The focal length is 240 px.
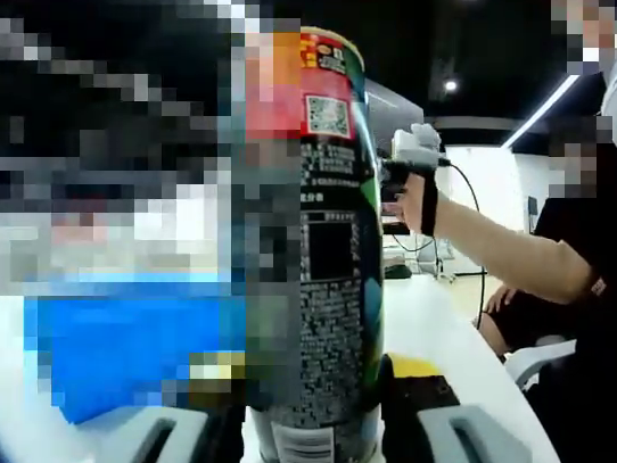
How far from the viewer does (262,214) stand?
0.07 metres

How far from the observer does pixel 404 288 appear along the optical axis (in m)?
0.50

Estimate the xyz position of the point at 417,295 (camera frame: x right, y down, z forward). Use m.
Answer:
(0.216, 0.125, 0.431)

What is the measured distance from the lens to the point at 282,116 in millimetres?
68

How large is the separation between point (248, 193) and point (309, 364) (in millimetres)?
54

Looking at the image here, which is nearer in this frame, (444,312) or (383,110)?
(444,312)

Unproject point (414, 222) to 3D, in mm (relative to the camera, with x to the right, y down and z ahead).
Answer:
(160, -15, 338)

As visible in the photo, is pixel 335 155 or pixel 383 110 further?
pixel 383 110

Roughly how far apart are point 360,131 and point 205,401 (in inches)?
4.36

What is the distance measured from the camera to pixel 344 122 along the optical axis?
7.1cm

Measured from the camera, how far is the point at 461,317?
0.27 metres

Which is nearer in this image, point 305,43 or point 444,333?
point 305,43

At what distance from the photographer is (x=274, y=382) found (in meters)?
0.07

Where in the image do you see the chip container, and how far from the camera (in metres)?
(322, 250), 0.066 metres

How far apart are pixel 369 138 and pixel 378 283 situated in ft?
0.17

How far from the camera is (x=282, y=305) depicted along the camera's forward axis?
0.213ft

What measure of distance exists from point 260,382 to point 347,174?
0.240ft

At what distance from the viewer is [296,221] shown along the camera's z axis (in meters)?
0.07
